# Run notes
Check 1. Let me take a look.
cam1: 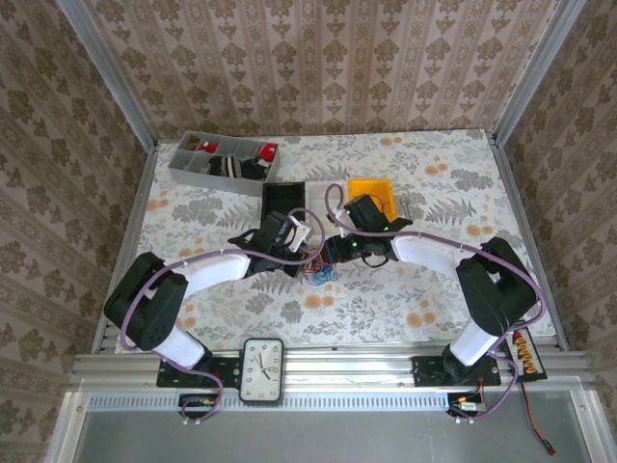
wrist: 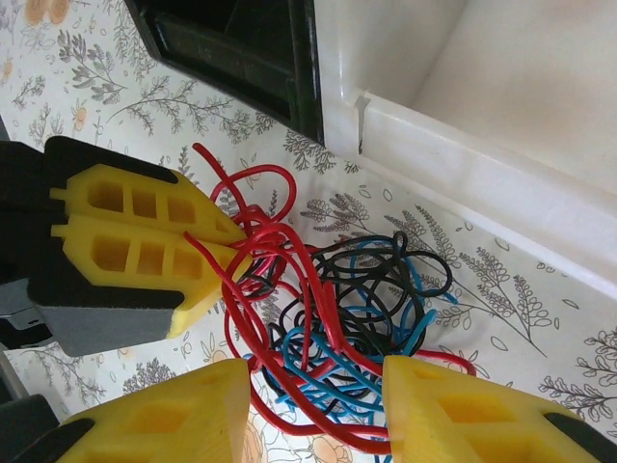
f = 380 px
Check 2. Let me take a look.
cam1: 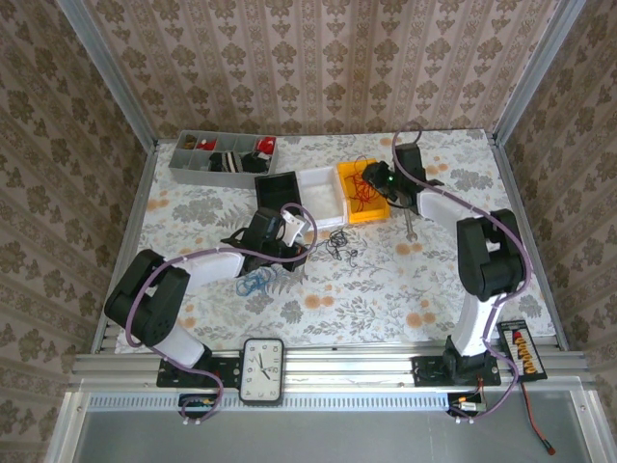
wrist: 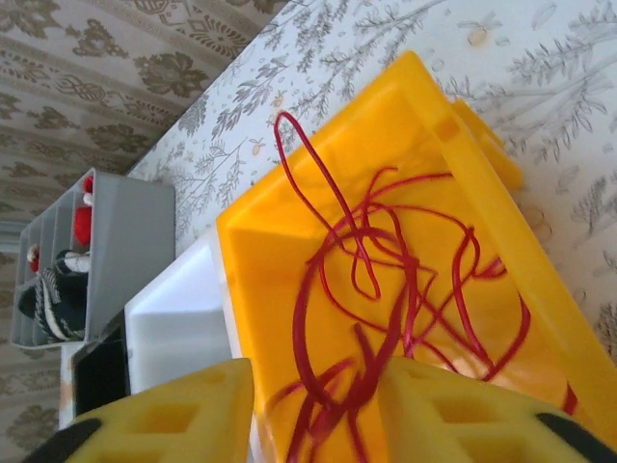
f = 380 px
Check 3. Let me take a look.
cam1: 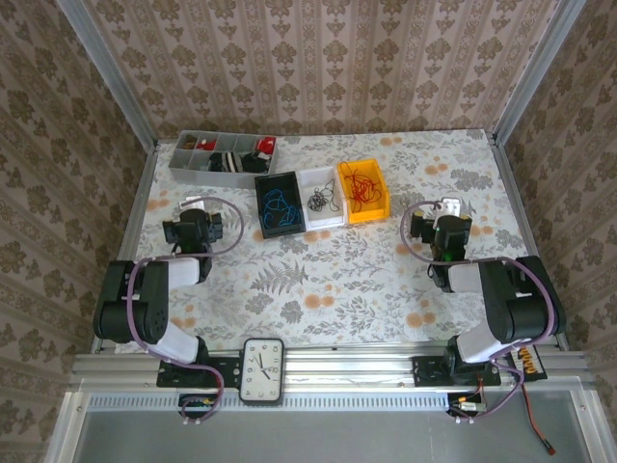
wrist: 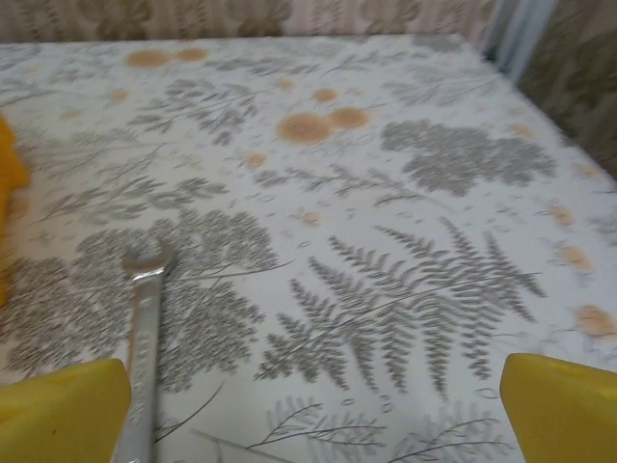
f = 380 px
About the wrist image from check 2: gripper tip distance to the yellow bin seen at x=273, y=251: 11.0 cm
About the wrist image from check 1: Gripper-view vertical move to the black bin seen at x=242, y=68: Up
